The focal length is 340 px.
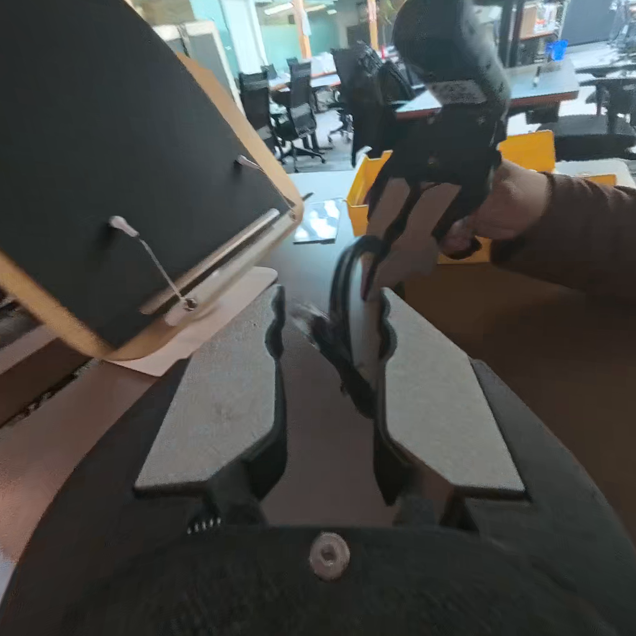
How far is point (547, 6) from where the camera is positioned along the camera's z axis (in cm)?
339.5

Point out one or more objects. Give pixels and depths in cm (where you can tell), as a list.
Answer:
- yellow bin (530,153): 49.1 cm
- cable (339,279)

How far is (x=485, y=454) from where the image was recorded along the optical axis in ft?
0.219

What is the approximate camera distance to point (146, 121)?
0.346 m

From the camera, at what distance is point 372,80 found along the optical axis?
6.251 feet

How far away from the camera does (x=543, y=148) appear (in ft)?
1.587

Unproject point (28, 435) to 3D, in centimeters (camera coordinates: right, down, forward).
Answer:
(-27.8, 11.4, 34.0)

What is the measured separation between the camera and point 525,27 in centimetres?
338.7

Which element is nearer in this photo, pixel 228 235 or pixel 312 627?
pixel 312 627

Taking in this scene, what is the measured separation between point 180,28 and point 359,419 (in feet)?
3.227

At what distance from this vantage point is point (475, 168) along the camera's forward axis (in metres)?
0.228

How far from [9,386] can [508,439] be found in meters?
0.531

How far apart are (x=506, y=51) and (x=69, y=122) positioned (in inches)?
114.06

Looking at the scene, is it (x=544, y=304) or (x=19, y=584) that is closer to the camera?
(x=19, y=584)

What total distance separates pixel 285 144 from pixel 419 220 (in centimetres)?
451.5

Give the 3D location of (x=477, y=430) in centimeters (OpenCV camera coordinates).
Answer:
(3.5, 2.5, 7.2)

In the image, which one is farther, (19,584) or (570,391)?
(570,391)

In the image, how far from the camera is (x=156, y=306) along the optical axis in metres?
0.290
